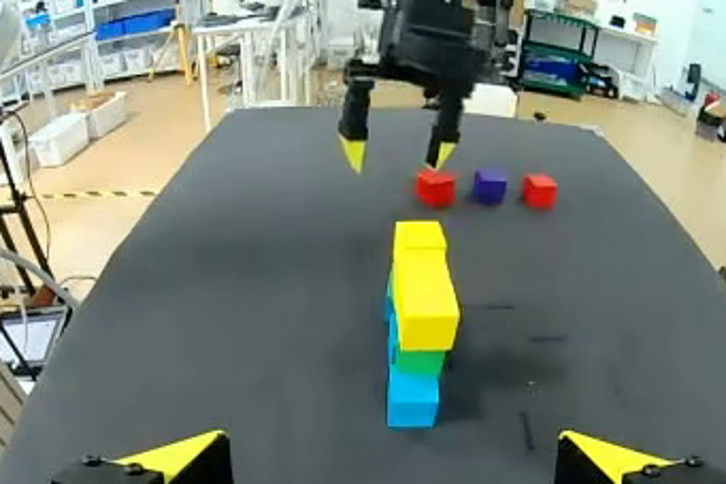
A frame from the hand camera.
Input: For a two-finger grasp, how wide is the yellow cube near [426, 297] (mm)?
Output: Somewhere near 34 millimetres.
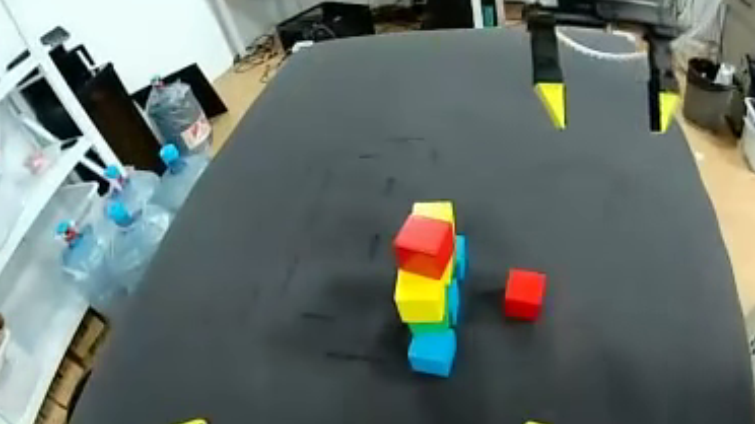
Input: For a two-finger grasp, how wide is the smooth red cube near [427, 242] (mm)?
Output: Somewhere near 41 millimetres.
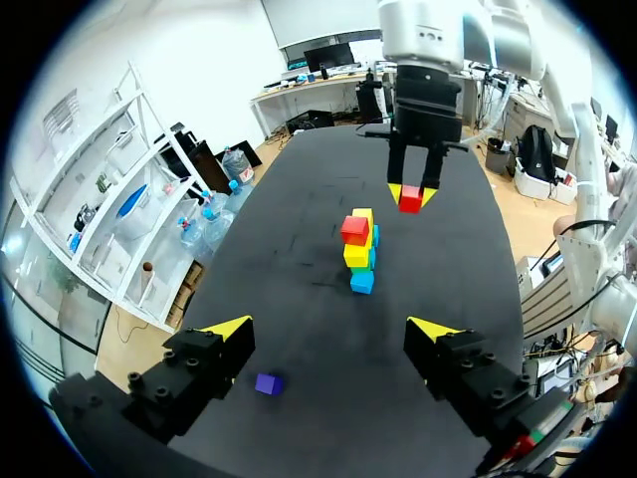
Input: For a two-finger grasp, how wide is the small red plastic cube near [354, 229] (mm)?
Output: Somewhere near 37 millimetres.
